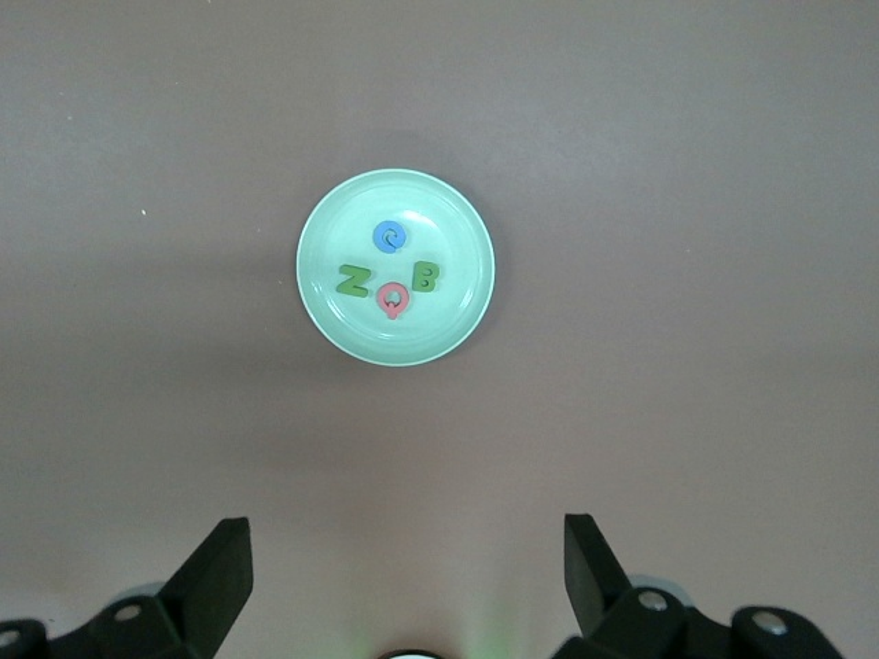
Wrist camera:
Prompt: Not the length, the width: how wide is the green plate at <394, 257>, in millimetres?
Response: 196 millimetres

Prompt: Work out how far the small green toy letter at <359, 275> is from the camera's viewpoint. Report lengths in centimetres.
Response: 54.7 centimetres

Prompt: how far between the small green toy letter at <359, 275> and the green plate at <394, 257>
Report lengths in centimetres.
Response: 4.1 centimetres

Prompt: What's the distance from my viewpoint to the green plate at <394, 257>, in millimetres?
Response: 548 millimetres

